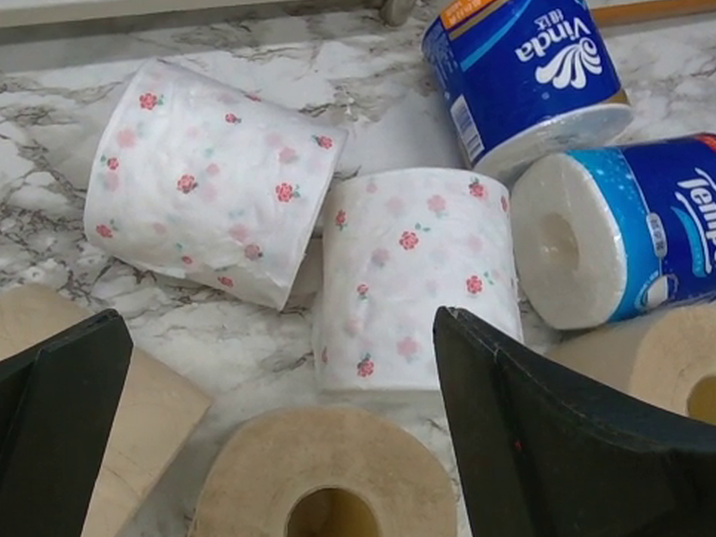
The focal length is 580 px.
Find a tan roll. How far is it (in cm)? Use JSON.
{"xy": [162, 405], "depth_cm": 25.8}
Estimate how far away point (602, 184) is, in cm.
31.9
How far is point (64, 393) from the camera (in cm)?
11.0
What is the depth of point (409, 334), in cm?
27.7
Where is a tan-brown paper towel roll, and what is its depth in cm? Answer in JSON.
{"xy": [323, 502], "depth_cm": 28.3}
